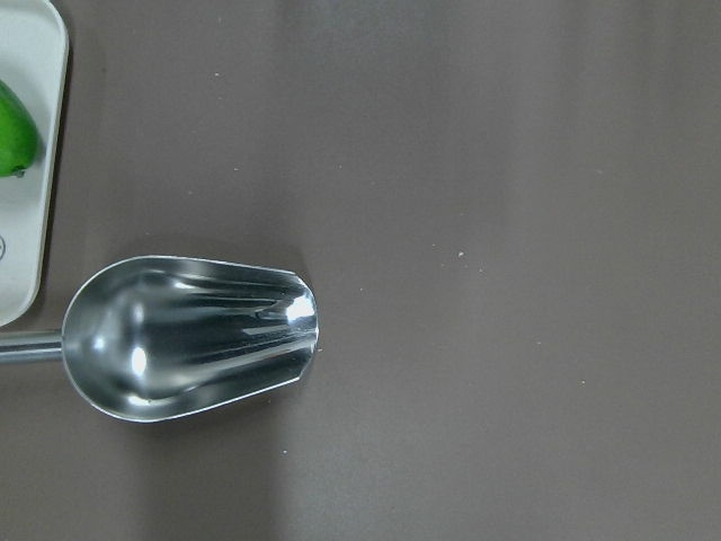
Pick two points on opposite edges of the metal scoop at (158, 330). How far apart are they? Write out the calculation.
Physical size ≈ 9.8 cm
Edge pixels: (158, 256), (158, 420)
Apparent size = 420 - 256 = 164 px
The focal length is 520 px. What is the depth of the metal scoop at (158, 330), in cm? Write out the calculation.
Distance from the camera = focal length × physical size / apparent size = 520 × 9.8 / 164 = 31.1 cm
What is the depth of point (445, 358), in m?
0.351
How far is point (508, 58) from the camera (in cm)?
35.1
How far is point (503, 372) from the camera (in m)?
0.352
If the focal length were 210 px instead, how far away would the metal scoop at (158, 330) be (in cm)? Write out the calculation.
Distance from the camera = focal length × physical size / apparent size = 210 × 9.8 / 164 = 12.5 cm
